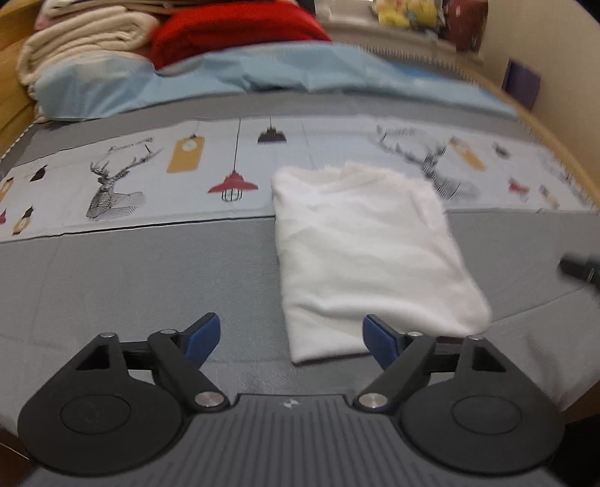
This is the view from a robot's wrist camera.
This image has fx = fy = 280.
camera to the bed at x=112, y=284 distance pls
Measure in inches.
12.2 in.
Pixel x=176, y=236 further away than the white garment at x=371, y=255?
Yes.
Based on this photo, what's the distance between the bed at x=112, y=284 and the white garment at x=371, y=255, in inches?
12.8 in.
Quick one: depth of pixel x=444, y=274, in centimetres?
28.6 cm.
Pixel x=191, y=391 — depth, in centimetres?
6.2 cm.
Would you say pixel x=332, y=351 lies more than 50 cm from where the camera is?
No.
